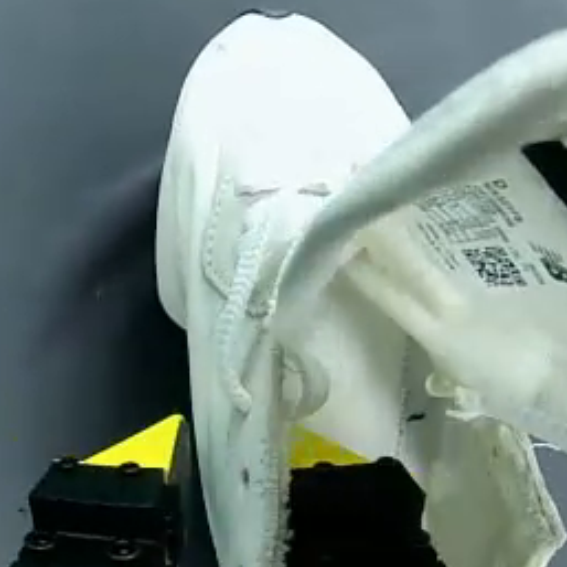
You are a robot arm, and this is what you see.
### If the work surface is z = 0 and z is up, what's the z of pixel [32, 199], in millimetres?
0 mm

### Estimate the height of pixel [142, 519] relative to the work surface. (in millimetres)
101 mm

